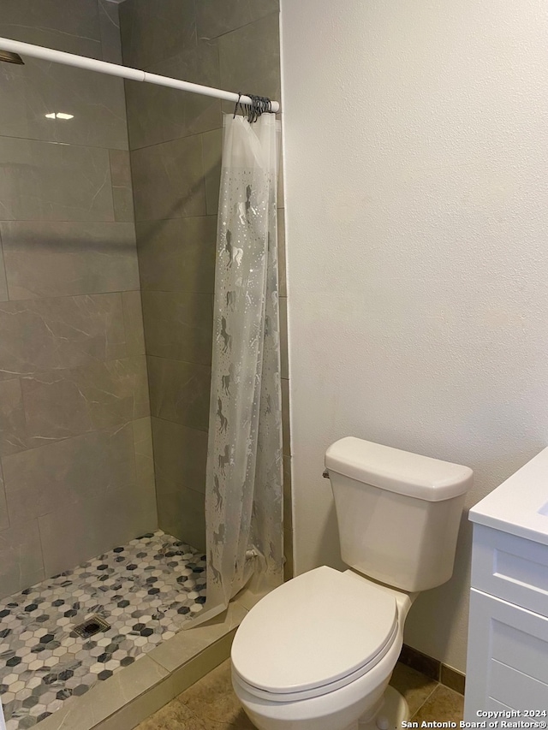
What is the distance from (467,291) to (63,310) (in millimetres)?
1576

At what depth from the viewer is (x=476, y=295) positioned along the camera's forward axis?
4.98ft

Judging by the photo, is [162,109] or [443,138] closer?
[443,138]

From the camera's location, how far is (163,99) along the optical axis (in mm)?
2221

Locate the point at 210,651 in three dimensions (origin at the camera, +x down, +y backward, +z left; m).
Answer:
(0.97, -1.91, 0.21)

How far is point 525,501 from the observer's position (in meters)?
1.14

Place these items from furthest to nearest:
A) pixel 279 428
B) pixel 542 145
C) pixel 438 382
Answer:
1. pixel 279 428
2. pixel 438 382
3. pixel 542 145

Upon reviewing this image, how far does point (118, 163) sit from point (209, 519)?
5.00 ft

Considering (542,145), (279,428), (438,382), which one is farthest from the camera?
(279,428)

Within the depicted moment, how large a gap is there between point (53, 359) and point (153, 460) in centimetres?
71

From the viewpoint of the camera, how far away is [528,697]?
112 cm

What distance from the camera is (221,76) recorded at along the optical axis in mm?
1982

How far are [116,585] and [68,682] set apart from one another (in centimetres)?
51

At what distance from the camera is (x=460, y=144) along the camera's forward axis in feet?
4.86

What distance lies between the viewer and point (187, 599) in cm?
223

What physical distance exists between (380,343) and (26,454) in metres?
1.47

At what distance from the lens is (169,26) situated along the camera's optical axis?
2121mm

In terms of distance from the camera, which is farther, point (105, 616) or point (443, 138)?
point (105, 616)

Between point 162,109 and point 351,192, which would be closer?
point 351,192

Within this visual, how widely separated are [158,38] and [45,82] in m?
0.46

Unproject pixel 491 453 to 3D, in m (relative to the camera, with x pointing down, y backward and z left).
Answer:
(0.24, -1.56, -0.60)

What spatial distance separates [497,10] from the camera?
1361 millimetres

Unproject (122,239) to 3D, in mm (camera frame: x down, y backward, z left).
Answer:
(-547, -2461, 657)
